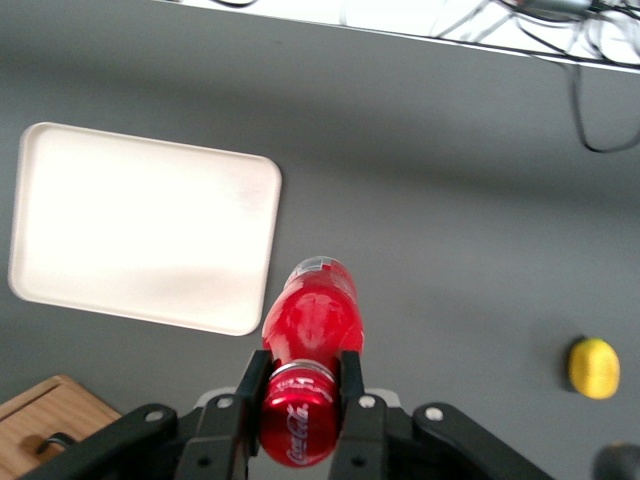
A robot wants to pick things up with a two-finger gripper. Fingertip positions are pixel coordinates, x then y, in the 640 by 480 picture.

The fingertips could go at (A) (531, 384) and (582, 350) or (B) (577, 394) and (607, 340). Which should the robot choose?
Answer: B

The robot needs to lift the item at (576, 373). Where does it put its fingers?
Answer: [[561, 377], [612, 344]]

